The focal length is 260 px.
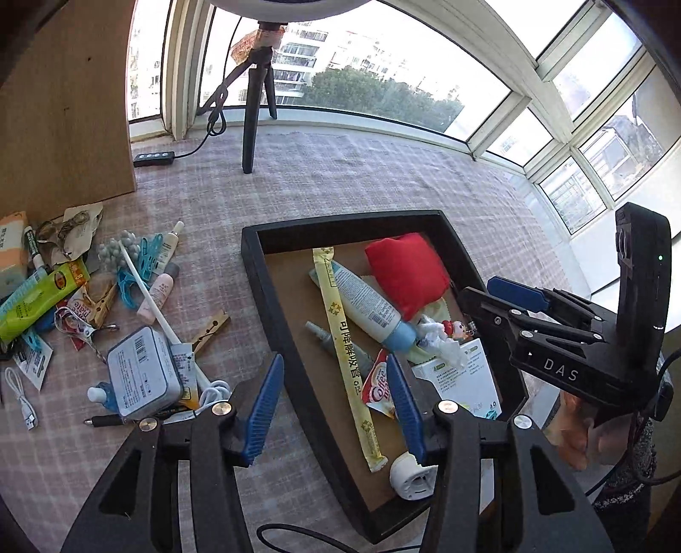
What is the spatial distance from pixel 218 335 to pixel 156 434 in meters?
0.19

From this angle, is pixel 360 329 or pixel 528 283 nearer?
pixel 360 329

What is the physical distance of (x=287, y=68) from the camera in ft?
1.12

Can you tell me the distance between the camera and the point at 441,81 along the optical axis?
1.493 feet

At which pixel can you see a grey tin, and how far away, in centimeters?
[143,377], 15.9 centimeters

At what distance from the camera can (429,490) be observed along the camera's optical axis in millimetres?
200

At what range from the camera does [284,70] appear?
1.121 feet

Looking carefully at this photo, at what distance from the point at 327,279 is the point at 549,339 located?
0.21 metres

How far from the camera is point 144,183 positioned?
0.886ft

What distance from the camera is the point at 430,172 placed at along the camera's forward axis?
1.767 feet

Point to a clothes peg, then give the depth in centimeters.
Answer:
(211,330), 22.8 centimeters

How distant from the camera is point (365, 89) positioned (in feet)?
1.45

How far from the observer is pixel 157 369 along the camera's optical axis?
163 millimetres

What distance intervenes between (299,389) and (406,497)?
16.5cm

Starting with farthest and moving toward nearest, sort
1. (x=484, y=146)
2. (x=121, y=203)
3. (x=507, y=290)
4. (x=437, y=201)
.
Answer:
(x=484, y=146), (x=437, y=201), (x=121, y=203), (x=507, y=290)

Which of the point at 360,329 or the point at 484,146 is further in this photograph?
the point at 484,146

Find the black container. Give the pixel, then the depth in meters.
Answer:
(256, 272), 0.236 meters

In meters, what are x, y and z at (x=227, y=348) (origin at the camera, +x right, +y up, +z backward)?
(-0.107, -0.058, -0.236)

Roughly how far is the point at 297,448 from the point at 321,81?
1.919 feet

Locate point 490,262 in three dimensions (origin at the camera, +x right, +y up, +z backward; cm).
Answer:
(32.0, 5.4, -47.7)
